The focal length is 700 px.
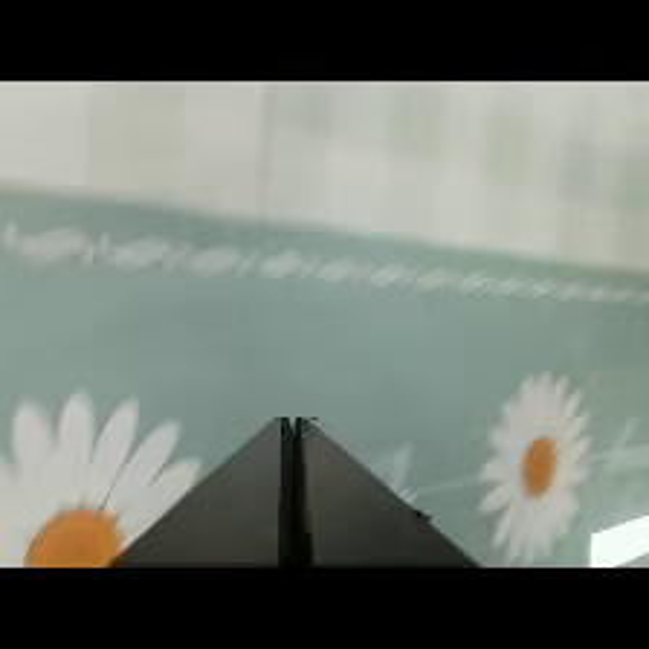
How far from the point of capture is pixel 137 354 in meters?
0.28

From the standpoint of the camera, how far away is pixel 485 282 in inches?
16.35

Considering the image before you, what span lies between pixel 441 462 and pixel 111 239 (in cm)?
23.2

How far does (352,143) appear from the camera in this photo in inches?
13.36

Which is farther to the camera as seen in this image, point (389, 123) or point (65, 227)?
point (389, 123)

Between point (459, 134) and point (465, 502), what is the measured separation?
0.21 meters

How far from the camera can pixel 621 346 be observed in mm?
522

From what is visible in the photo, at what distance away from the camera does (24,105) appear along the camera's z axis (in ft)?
0.80

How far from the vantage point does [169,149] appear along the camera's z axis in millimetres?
280

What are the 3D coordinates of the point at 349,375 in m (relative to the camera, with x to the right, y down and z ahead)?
(0.024, 0.020, 0.353)

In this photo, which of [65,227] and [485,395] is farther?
[485,395]

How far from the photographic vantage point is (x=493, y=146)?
0.41 meters

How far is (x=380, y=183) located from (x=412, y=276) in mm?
54

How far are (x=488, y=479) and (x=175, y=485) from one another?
21.8 centimetres

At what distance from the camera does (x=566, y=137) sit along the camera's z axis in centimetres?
45.3

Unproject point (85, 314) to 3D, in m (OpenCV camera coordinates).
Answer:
(-0.083, -0.008, 0.266)

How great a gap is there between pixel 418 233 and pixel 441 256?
0.02 meters

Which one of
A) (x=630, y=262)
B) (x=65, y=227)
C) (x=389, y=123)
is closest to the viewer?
(x=65, y=227)

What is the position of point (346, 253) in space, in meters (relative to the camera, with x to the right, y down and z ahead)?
(0.022, -0.041, 0.345)

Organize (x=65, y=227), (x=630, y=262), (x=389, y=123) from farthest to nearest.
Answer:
(x=630, y=262) > (x=389, y=123) > (x=65, y=227)

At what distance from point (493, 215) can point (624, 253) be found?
160mm

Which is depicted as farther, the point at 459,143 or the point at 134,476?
the point at 459,143

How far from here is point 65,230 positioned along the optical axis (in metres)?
0.26
